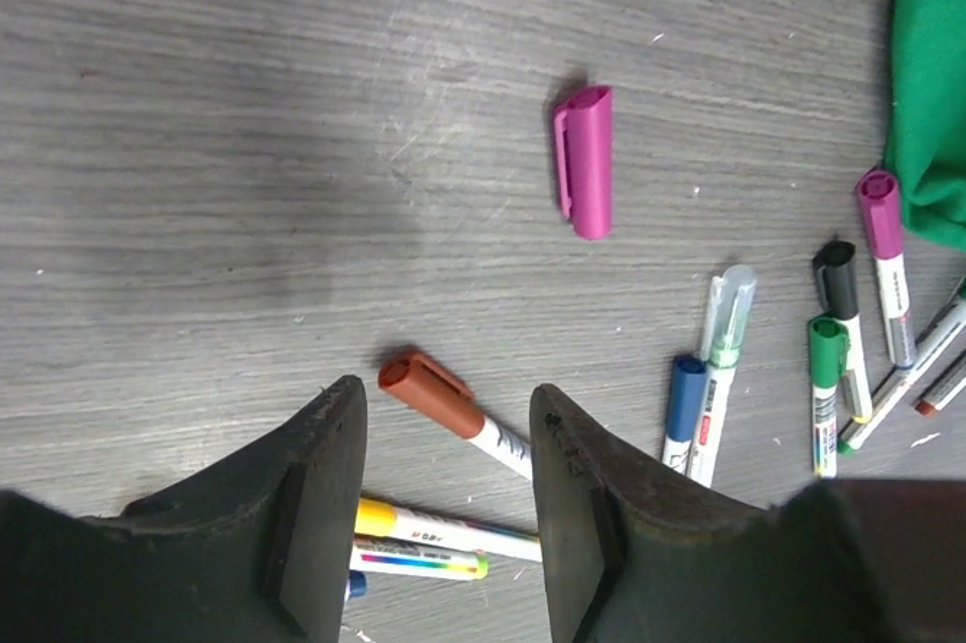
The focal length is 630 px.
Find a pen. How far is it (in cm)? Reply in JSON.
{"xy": [415, 377], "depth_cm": 17.9}
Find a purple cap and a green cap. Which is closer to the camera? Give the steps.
Purple cap: at (584, 113), depth ~ 15.3 cm
Green cap: at (827, 334), depth ~ 26.4 cm
Depths: 15.3 < 26.4
Answer: purple cap
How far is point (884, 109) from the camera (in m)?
0.21
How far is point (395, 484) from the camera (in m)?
0.22
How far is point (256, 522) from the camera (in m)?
0.07
